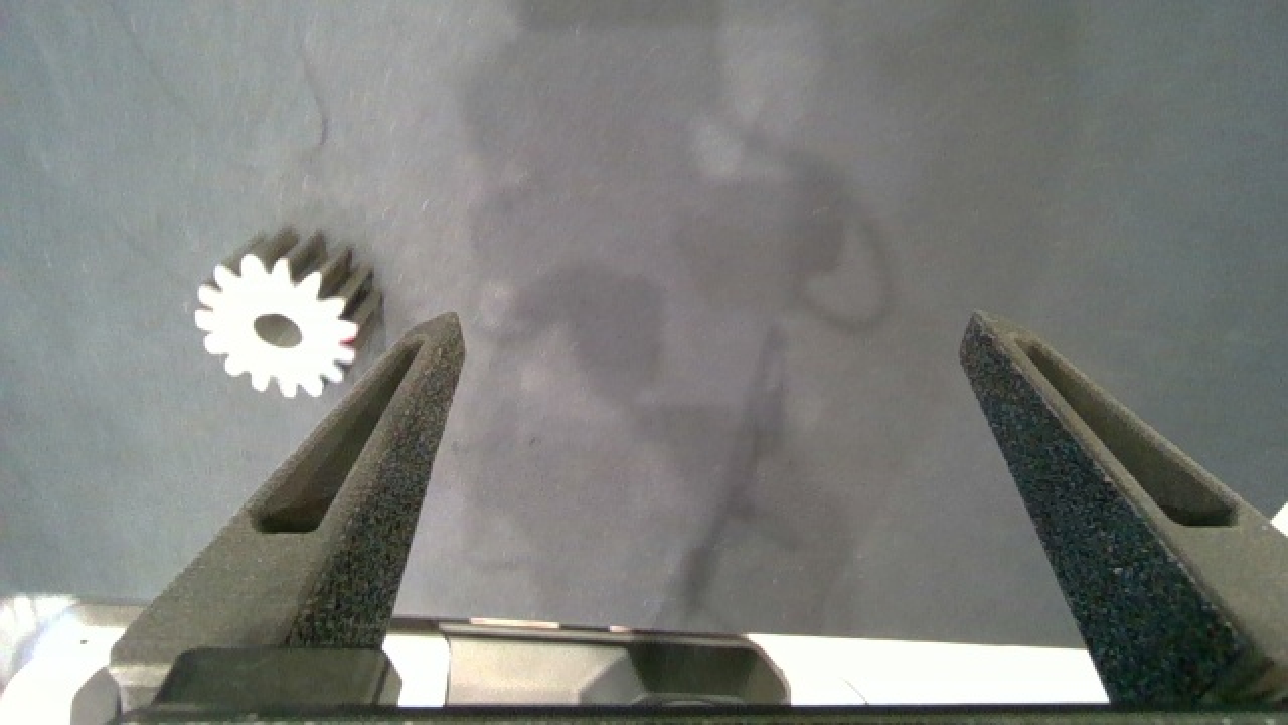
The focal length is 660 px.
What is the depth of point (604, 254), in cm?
23.5
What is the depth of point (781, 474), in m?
0.296
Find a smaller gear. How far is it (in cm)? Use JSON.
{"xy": [288, 315], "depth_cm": 20.7}
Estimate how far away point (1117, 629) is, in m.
0.083
